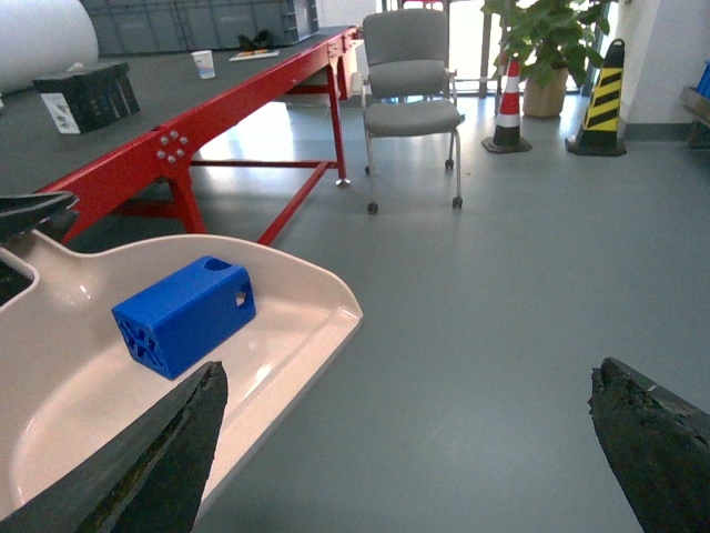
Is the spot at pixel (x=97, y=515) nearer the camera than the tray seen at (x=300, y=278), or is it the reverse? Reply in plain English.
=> The spot at pixel (x=97, y=515) is closer.
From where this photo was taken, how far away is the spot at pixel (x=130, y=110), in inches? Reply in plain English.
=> Close to 48.2in.
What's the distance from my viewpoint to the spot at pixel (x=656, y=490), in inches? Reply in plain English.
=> Roughly 3.1in from the viewpoint.
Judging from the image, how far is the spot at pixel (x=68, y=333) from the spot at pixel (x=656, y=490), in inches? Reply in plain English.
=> Just about 12.8in.
